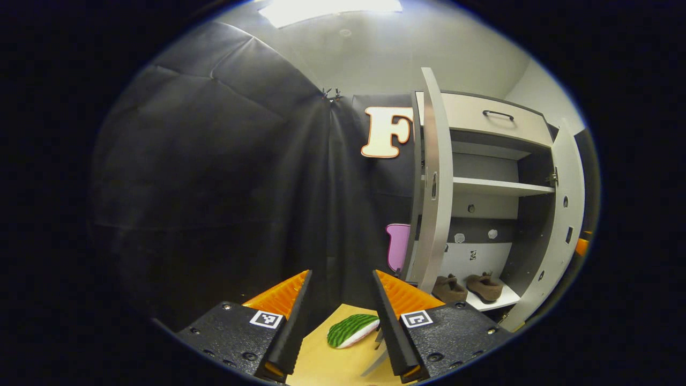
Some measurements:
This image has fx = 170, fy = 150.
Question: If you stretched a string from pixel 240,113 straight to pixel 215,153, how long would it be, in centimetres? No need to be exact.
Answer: 12

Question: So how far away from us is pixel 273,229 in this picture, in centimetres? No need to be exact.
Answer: 43

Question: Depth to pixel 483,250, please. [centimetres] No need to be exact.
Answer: 49

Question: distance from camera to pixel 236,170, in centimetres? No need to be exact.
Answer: 31

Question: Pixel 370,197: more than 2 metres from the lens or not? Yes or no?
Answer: no

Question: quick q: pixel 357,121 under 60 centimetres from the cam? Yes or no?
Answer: no

